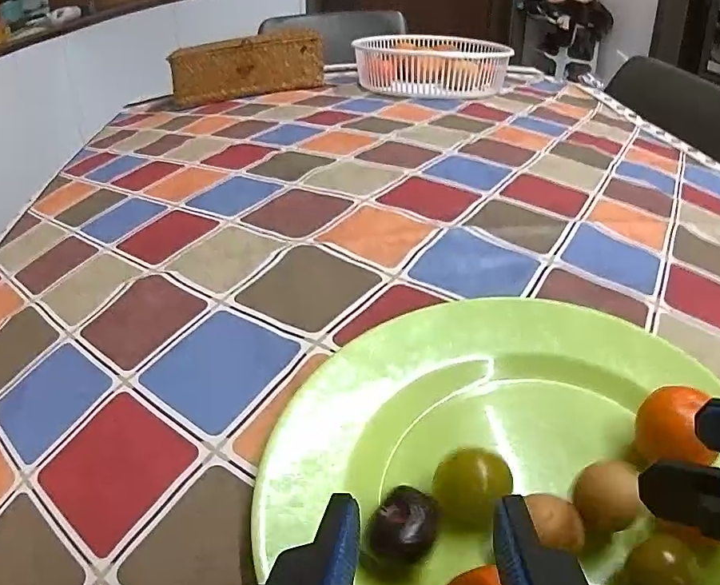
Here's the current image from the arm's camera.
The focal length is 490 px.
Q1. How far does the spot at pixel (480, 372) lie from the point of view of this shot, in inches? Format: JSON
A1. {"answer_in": 8.5}

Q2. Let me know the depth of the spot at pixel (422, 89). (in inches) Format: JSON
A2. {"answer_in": 27.7}

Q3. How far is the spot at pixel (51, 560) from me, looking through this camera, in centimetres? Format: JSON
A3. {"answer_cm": 15.4}

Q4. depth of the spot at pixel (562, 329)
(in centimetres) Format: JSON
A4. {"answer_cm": 22.7}

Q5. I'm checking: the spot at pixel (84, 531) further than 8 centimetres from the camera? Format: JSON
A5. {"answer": true}

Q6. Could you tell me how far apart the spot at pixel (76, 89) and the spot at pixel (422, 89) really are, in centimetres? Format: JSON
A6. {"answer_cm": 149.5}

